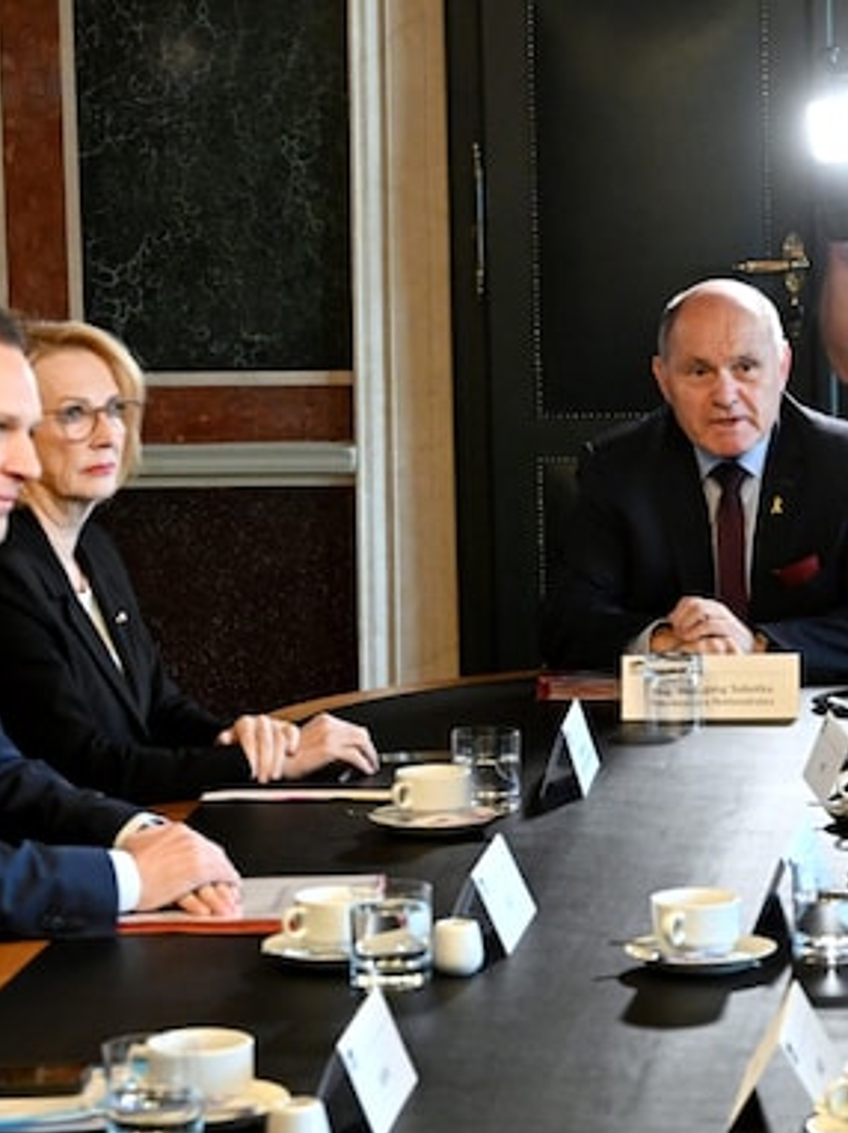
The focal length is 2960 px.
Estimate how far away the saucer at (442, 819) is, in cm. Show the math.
Opposite edges: (366, 817), (502, 820)
Real size ~ 16.0 cm
Apparent size = sqrt((502 - 366)**2 + (820 - 817)**2) = 136 px
Distance from the camera = focal length * real size / apparent size = 2960 * 16.0 / 136 = 348.2 cm
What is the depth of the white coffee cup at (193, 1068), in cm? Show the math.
Opposite edges: (144, 1052), (255, 1052)
Real size ~ 8.3 cm
Apparent size = 255 - 144 = 111 px
Distance from the camera = focal length * real size / apparent size = 2960 * 8.3 / 111 = 221.3 cm
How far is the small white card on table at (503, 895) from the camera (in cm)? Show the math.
Opposite edges: (499, 833), (508, 956)
Real size ~ 11.8 cm
Apparent size = sqrt((508 - 499)**2 + (956 - 833)**2) = 123 px
Distance from the camera = focal length * real size / apparent size = 2960 * 11.8 / 123 = 284.0 cm
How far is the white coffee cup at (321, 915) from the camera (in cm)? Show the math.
Opposite edges: (285, 919), (350, 919)
Real size ~ 6.0 cm
Apparent size = 350 - 285 = 65 px
Distance from the camera = focal length * real size / apparent size = 2960 * 6.0 / 65 = 273.2 cm
